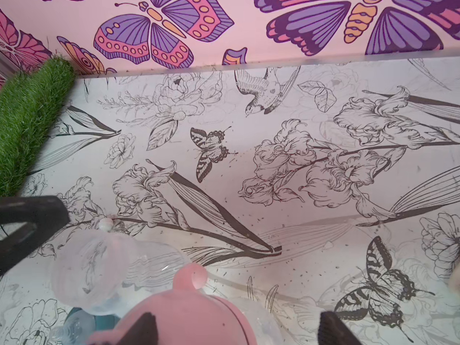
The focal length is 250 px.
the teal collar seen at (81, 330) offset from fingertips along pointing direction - 0.115 m
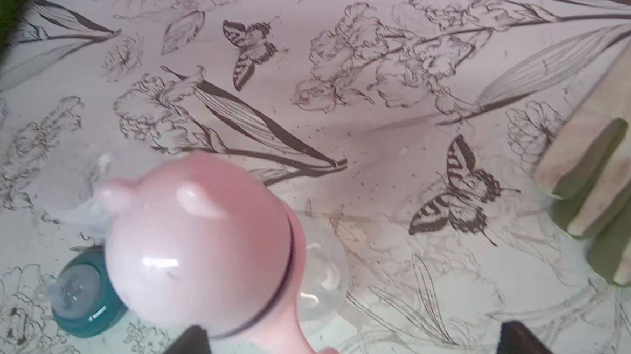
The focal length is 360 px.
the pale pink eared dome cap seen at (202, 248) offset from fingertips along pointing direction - 0.040 m
